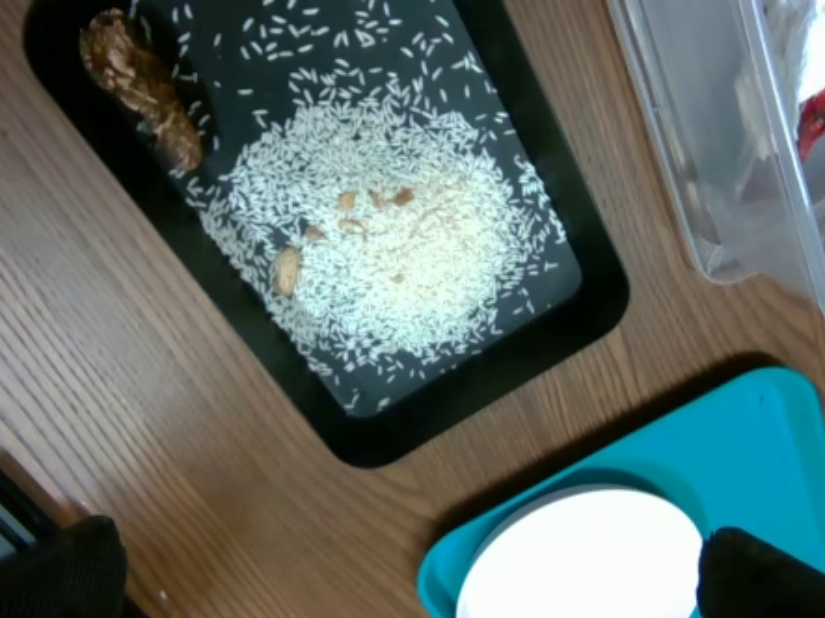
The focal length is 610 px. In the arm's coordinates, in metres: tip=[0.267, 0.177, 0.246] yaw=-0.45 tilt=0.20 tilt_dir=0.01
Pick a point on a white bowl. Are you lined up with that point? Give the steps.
White bowl: at (576, 598)
Going straight down, the gripper lands at: (332, 235)
Error right in the image ~ 0.171 m
Error up in the image ~ -0.281 m
Image right, in the arm's axes = (cos(yaw), sin(yaw)) = (cos(-0.45), sin(-0.45)) = (0.900, -0.435)
Image up, in the arm's axes = (-sin(yaw), cos(yaw)) = (0.435, 0.900)
Move = error right * image right + error up * image up = 0.171 * (0.900, -0.435) + (-0.281) * (0.435, 0.900) = (0.032, -0.327) m
Target = tip + move = (0.267, 0.177) + (0.032, -0.327) = (0.299, -0.150) m
Distance to move = sqrt(0.032**2 + (-0.327)**2) = 0.329 m
Lined up (within 0.02 m)? 0.329 >= 0.02, so no
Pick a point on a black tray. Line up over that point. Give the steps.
Black tray: at (369, 440)
Going straight down, the gripper lands at: (332, 235)
Error right in the image ~ 0.016 m
Error up in the image ~ -0.123 m
Image right, in the arm's axes = (cos(yaw), sin(yaw)) = (cos(-0.45), sin(-0.45)) = (0.900, -0.435)
Image up, in the arm's axes = (-sin(yaw), cos(yaw)) = (0.435, 0.900)
Move = error right * image right + error up * image up = 0.016 * (0.900, -0.435) + (-0.123) * (0.435, 0.900) = (-0.039, -0.118) m
Target = tip + move = (0.267, 0.177) + (-0.039, -0.118) = (0.228, 0.059) m
Distance to move = sqrt((-0.039)**2 + (-0.118)**2) = 0.124 m
Lined up already (within 0.02 m)? 0.124 >= 0.02, so no
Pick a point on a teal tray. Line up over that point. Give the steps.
Teal tray: at (734, 456)
Going straight down, the gripper lands at: (332, 235)
Error right in the image ~ 0.280 m
Error up in the image ~ -0.168 m
Image right, in the arm's axes = (cos(yaw), sin(yaw)) = (cos(-0.45), sin(-0.45)) = (0.900, -0.435)
Image up, in the arm's axes = (-sin(yaw), cos(yaw)) = (0.435, 0.900)
Move = error right * image right + error up * image up = 0.280 * (0.900, -0.435) + (-0.168) * (0.435, 0.900) = (0.179, -0.273) m
Target = tip + move = (0.267, 0.177) + (0.179, -0.273) = (0.446, -0.096) m
Distance to move = sqrt(0.179**2 + (-0.273)**2) = 0.326 m
Lined up already (within 0.02 m)? 0.326 >= 0.02, so no
